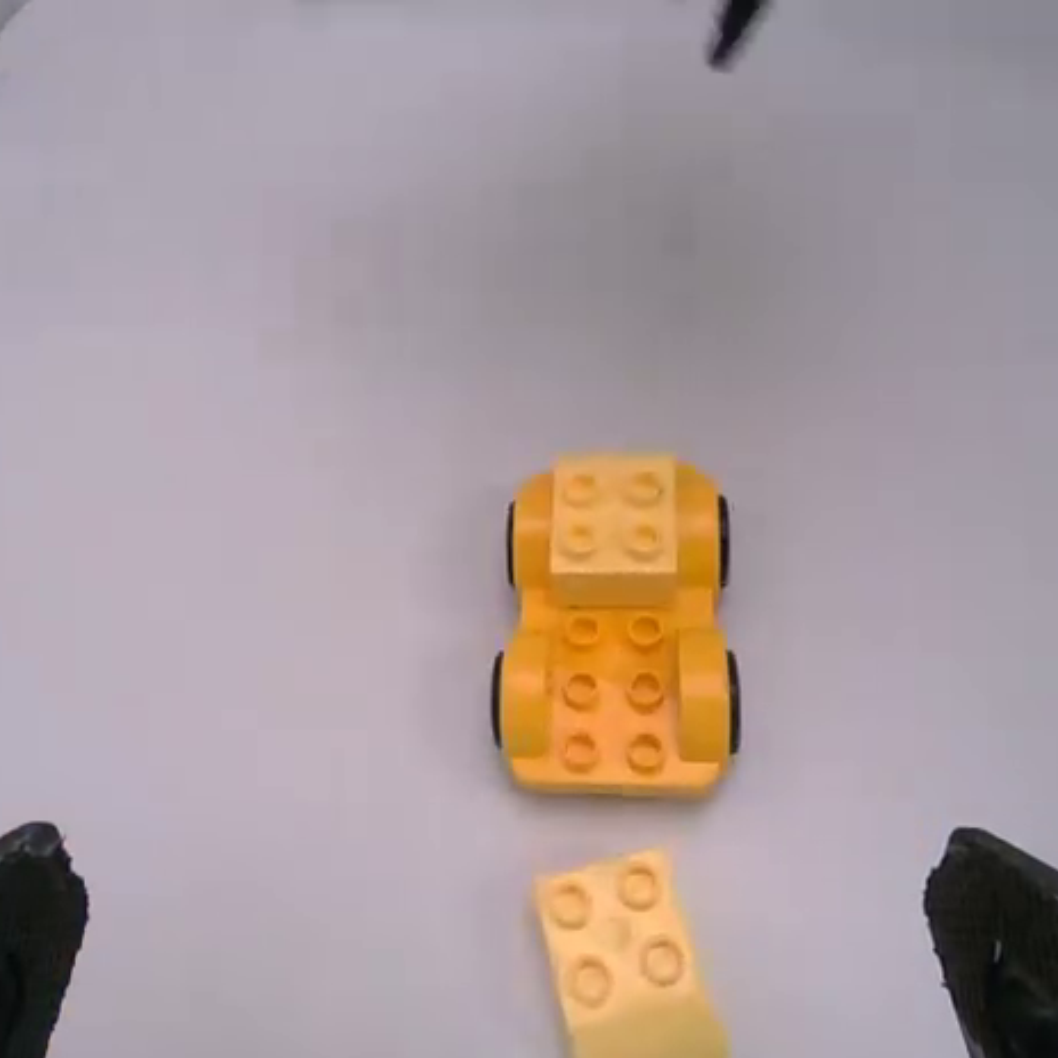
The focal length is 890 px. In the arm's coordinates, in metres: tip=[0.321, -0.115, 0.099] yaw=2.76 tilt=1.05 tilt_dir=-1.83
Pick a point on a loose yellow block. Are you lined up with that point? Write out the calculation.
Loose yellow block: pixel (632, 970)
Spot straight below the gripper: (619, 1007)
Offset right in the picture ≈ 0.004 m
Offset up in the picture ≈ 0.007 m
Picture right, in the arm's axes = (cos(yaw), sin(yaw)) = (cos(2.76), sin(2.76)) = (-0.928, 0.372)
Picture up, in the arm's axes = (-sin(yaw), cos(yaw)) = (-0.372, -0.928)
Move = offset right × picture right + offset up × picture up = 0.004 × (-0.928, 0.372) + 0.007 × (-0.372, -0.928) = (-0.006, -0.005) m
Goal = tip + move = (0.321, -0.115) + (-0.006, -0.005) = (0.315, -0.120) m
Length of the move = √((-0.006)² + (-0.005)²) = 0.008 m
Lined up (within 0.02 m)? 0.008 < 0.02, so yes
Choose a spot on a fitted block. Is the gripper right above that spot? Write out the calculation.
Fitted block: pixel (614, 530)
Spot straight below the gripper: (619, 1007)
Offset right in the picture ≈ 0.010 m
Offset up in the picture ≈ 0.107 m
Picture right, in the arm's axes = (cos(yaw), sin(yaw)) = (cos(2.76), sin(2.76)) = (-0.928, 0.372)
Picture up, in the arm's axes = (-sin(yaw), cos(yaw)) = (-0.372, -0.928)
Move = offset right × picture right + offset up × picture up = 0.010 × (-0.928, 0.372) + 0.107 × (-0.372, -0.928) = (-0.049, -0.096) m
Goal = tip + move = (0.321, -0.115) + (-0.049, -0.096) = (0.272, -0.211) m
Length of the move = √((-0.049)² + (-0.096)²) = 0.108 m
Lined up (within 0.02 m)? 0.108 ≥ 0.02, so no
